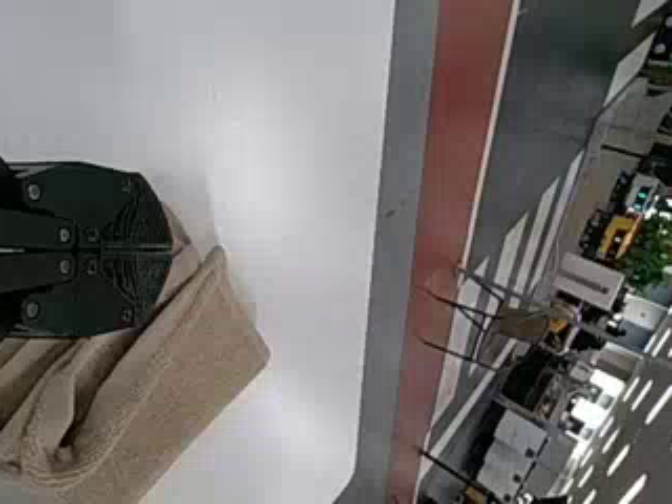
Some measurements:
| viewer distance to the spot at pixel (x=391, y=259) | 2.67 m. |
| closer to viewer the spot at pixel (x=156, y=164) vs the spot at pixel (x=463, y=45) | The spot at pixel (x=156, y=164). |
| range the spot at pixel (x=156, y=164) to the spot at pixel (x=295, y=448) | 0.48 m. |
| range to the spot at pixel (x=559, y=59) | 3.69 m. |
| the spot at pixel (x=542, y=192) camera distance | 5.06 m. |
